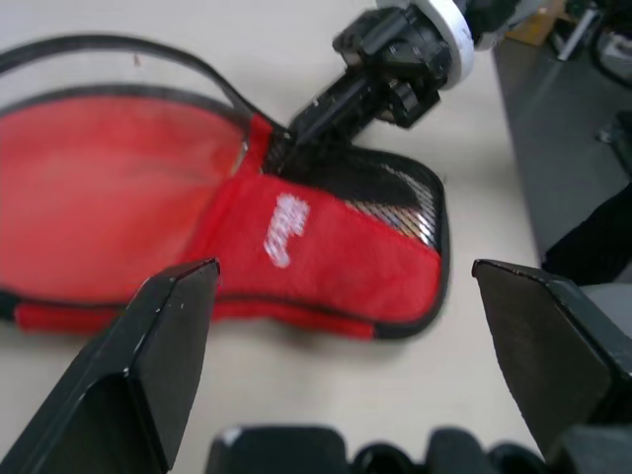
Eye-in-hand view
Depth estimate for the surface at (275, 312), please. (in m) 0.181 metres
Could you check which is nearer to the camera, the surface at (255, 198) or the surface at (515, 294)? the surface at (515, 294)
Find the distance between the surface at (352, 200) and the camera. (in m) 0.223 metres
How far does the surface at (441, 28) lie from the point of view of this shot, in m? 0.187 metres
